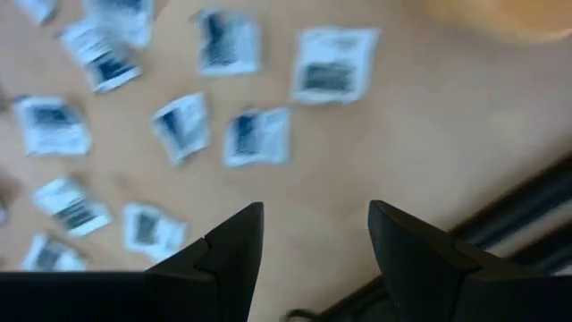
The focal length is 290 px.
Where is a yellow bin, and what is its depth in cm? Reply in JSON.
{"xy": [539, 23], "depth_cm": 13.0}
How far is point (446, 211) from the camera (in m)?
0.237
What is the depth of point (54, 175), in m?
0.253
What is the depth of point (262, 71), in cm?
21.2
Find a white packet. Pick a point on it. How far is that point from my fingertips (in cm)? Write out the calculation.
Where the fingertips would meet: at (315, 212), depth ≈ 10.9 cm
White packet: at (332, 68), depth ≈ 20.6 cm
Forward = object depth − fingertip depth = 20.6 − 10.9 = 9.7 cm
Right of the fingertips ≈ 2.2 cm
Down from the fingertips ≈ -8.6 cm
Straight-line distance = √(forward² + right² + down²) = √(9.7² + 2.2² + (-8.6)²) = 13.1 cm
